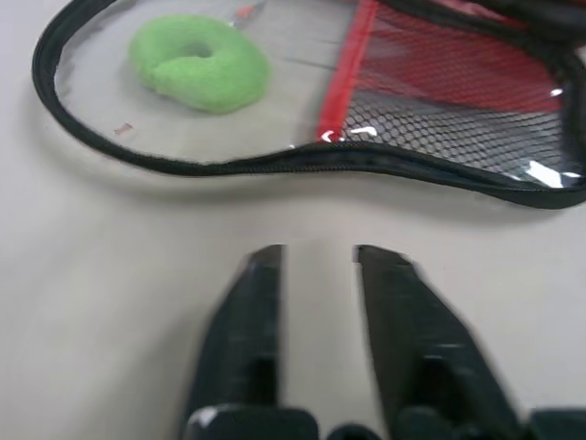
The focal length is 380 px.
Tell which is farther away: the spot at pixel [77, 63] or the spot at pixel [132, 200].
spot at pixel [77, 63]
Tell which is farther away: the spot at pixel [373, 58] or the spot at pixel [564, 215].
spot at pixel [373, 58]
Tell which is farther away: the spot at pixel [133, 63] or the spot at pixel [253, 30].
spot at pixel [253, 30]
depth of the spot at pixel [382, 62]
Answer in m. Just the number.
0.171
